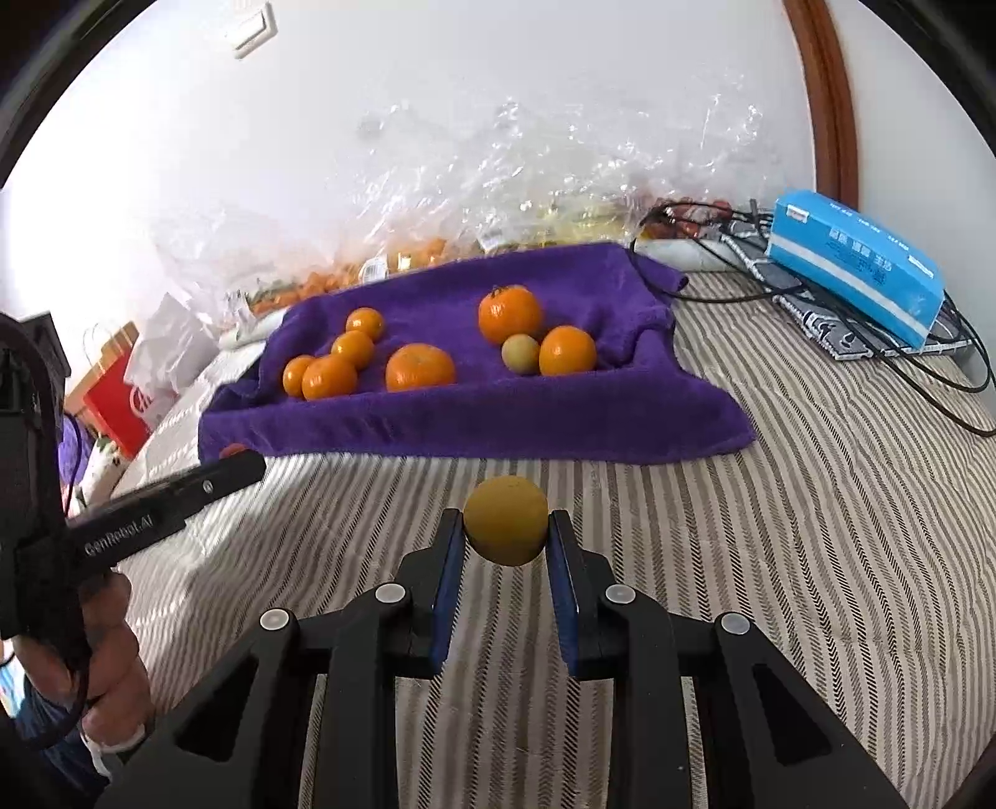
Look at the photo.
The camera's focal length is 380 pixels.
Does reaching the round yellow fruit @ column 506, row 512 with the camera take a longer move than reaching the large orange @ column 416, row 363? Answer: no
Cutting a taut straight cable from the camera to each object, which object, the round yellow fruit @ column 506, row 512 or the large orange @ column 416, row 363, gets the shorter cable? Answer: the round yellow fruit
